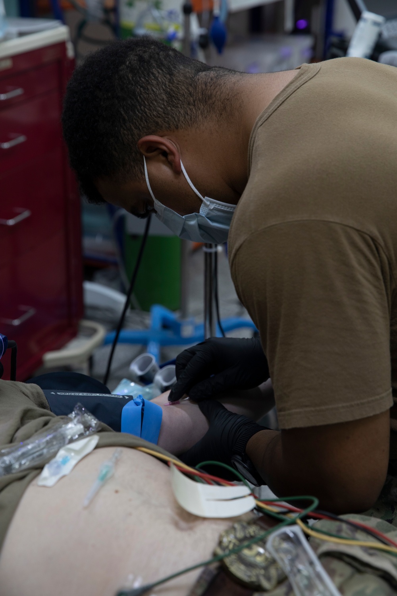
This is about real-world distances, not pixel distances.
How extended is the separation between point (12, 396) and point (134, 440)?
0.80ft

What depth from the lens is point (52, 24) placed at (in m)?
1.99

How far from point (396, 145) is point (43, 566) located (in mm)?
695

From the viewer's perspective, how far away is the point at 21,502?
2.33 feet

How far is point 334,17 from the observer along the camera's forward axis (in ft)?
13.3

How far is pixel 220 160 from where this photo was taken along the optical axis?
38.0 inches

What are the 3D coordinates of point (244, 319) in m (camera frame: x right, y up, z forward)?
(0.20, -0.09, 2.53)

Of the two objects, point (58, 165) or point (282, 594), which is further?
point (58, 165)

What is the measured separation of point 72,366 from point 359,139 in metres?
1.86

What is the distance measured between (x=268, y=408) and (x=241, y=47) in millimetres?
2636

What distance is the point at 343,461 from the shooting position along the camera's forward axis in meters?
0.78

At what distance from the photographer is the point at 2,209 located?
185 cm

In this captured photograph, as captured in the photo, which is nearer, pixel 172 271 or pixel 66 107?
pixel 66 107

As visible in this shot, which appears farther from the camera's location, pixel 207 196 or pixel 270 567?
pixel 207 196

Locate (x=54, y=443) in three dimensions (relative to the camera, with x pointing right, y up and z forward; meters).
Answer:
(-0.20, -0.20, 0.80)

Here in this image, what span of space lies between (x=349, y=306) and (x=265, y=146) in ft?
0.85

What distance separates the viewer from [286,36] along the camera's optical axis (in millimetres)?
3740

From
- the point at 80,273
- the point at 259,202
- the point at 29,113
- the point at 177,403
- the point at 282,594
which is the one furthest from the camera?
the point at 80,273

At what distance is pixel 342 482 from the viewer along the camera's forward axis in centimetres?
80

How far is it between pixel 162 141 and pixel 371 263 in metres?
0.42

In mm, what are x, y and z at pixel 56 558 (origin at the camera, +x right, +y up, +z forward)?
(-164, -301, 667)

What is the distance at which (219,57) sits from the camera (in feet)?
10.1

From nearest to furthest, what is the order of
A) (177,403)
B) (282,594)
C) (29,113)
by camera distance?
1. (282,594)
2. (177,403)
3. (29,113)
